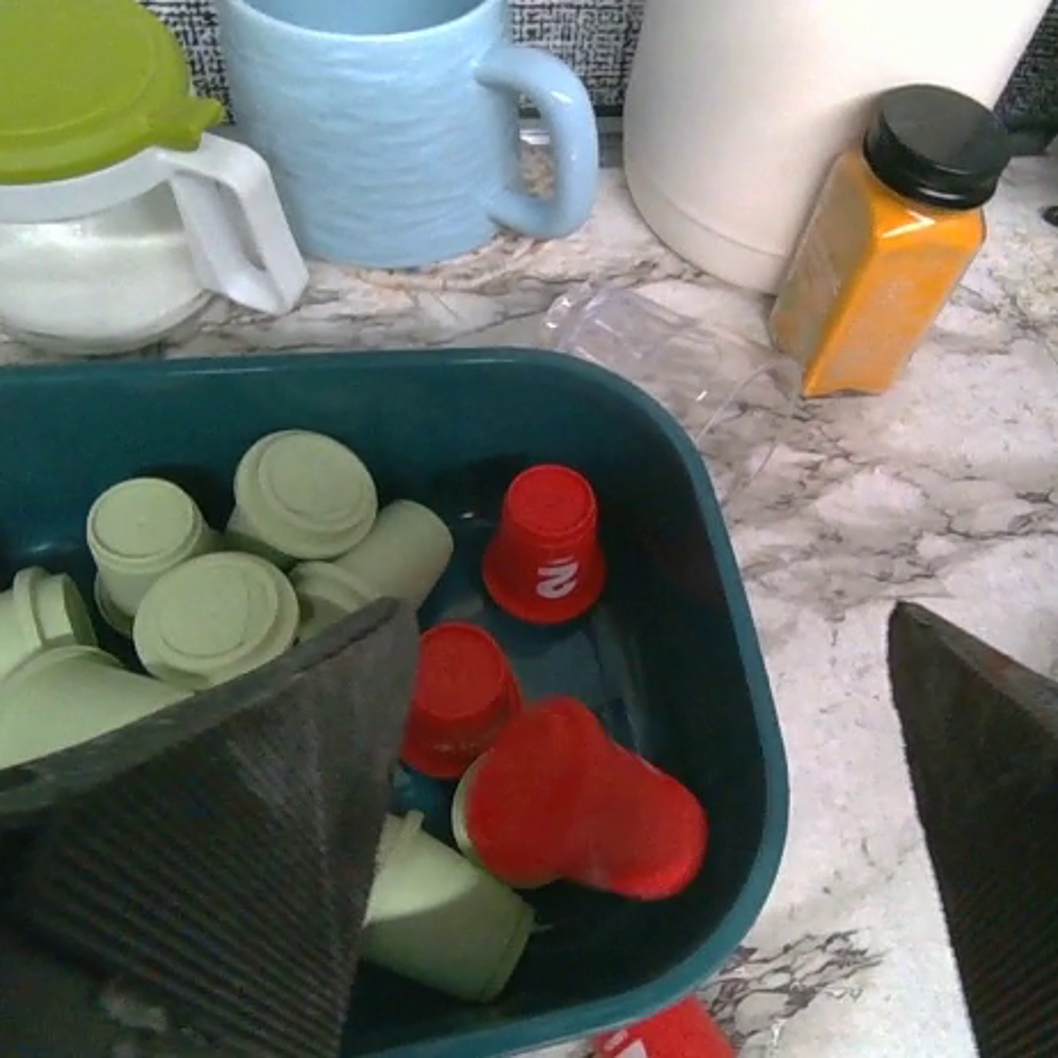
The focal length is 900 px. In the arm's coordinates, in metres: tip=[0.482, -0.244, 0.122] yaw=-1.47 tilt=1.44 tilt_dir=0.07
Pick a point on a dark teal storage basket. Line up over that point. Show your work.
Dark teal storage basket: pixel (26, 440)
Going straight down, the gripper lands at: (578, 732)
Gap right in the picture ≈ -0.142 m
Gap up in the picture ≈ 0.071 m
Picture right, in the arm's axes = (cos(yaw), sin(yaw)) = (cos(-1.47), sin(-1.47)) = (0.101, -0.995)
Picture up, in the arm's axes = (-sin(yaw), cos(yaw)) = (0.995, 0.101)
Move = gap right * picture right + gap up * picture up = -0.142 * (0.101, -0.995) + 0.071 * (0.995, 0.101) = (0.056, 0.148) m
New position = tip + move = (0.482, -0.244) + (0.056, 0.148) = (0.538, -0.096) m
Length of the move = sqrt(0.056^2 + 0.148^2) = 0.158 m
Lined up to begin with (within 0.02 m)? 0.158 >= 0.02, so no
